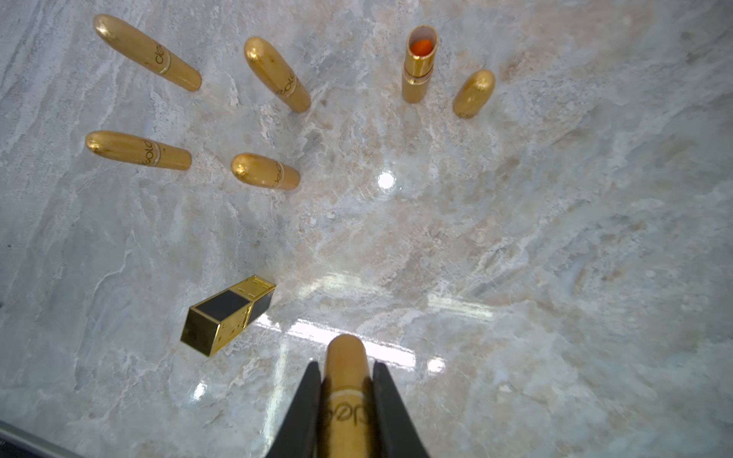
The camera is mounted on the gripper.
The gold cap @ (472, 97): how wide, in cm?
1.7
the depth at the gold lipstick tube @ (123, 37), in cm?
16.2
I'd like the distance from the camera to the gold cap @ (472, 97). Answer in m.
0.162
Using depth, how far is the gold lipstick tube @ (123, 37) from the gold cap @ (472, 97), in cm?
22.3
